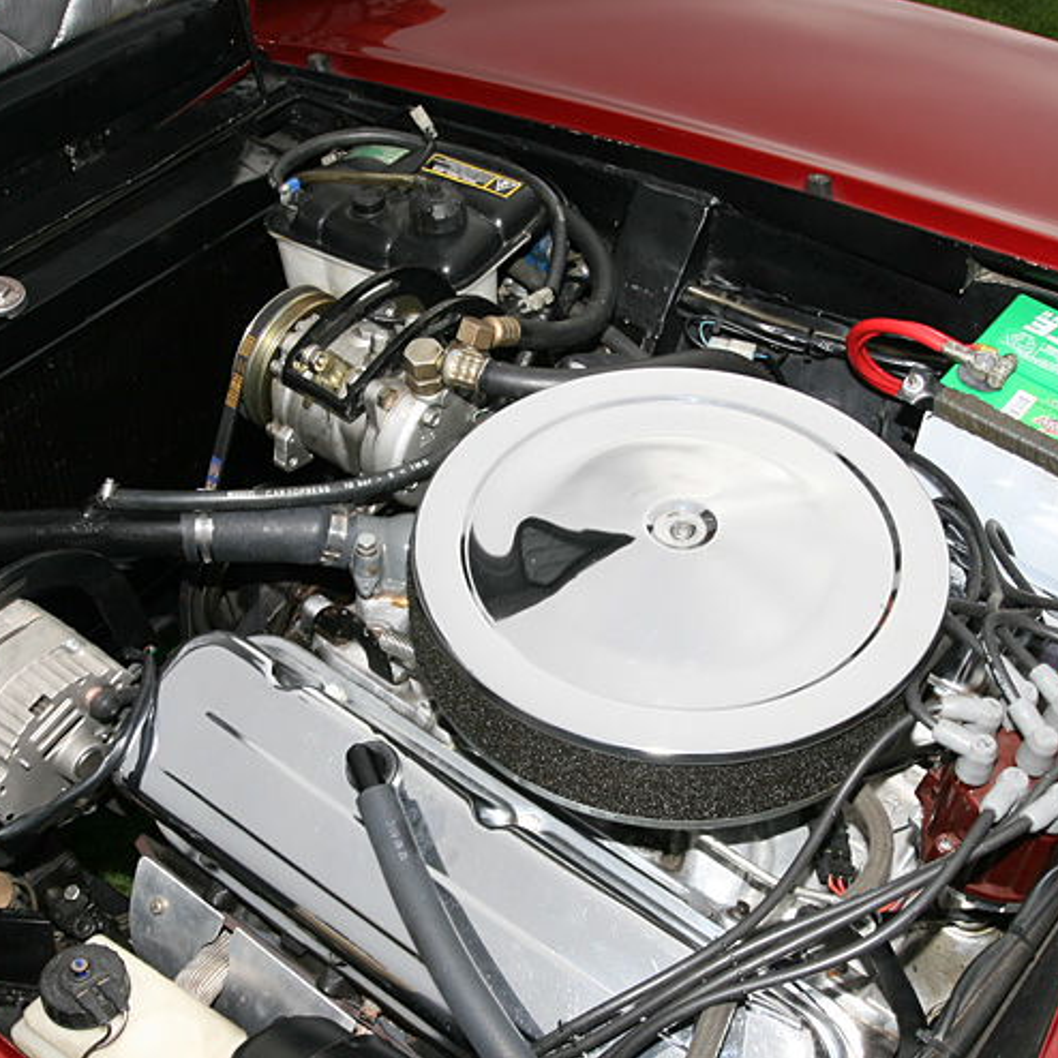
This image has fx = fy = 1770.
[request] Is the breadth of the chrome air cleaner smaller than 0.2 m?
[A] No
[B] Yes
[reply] [A] No
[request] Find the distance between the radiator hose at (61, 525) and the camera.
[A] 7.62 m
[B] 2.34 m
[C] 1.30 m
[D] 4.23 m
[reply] [C] 1.30 m
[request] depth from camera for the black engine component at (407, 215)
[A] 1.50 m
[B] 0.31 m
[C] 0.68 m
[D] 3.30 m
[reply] [A] 1.50 m
